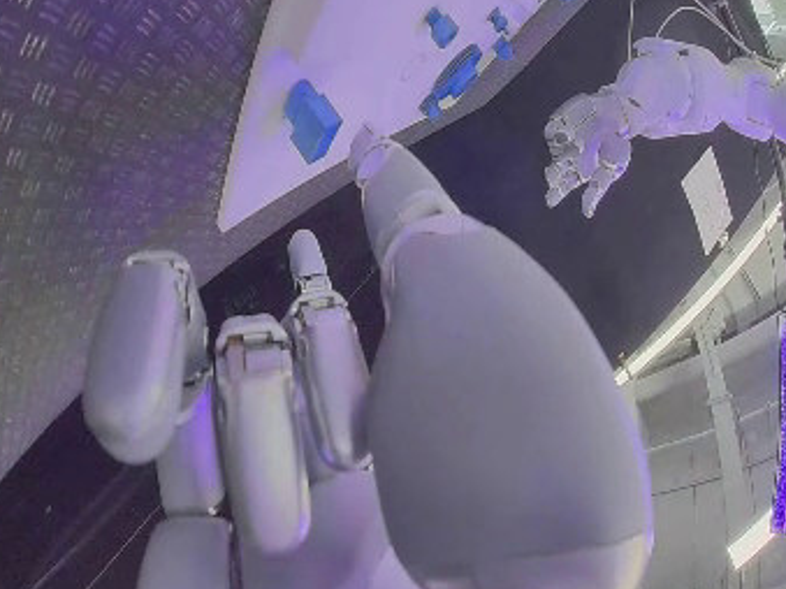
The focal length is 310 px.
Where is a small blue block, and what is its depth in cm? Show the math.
Position in the image: (316, 121)
Edge pixels: (293, 132), (330, 105)
Apparent size = √((330 − 293)² + (132 − 105)²) = 46 px
Physical size ≈ 2.0 cm
Distance from the camera = focal length × physical size / apparent size = 310 × 2.0 / 46 = 13.5 cm
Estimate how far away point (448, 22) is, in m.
0.129
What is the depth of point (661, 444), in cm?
215.4
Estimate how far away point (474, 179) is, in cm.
108.2
